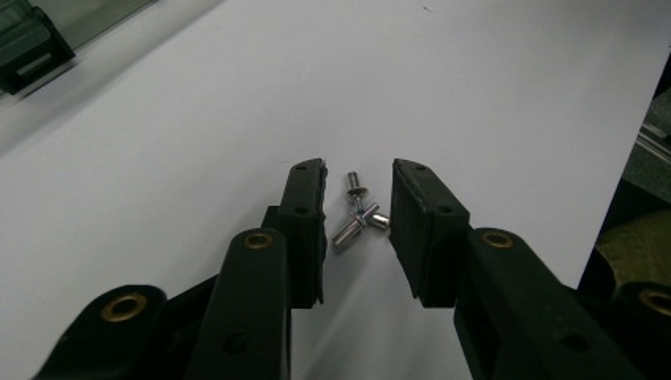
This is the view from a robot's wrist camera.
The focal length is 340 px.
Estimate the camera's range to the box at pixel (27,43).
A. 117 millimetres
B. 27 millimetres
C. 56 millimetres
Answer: A.
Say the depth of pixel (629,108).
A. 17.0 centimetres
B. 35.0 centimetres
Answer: A.
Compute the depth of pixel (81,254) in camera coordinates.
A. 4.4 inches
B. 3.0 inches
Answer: A.
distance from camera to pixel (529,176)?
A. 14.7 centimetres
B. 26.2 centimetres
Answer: A.
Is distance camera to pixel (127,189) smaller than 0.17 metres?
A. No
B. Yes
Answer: B.
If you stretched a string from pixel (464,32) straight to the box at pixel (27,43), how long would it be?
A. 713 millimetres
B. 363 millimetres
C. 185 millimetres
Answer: C.
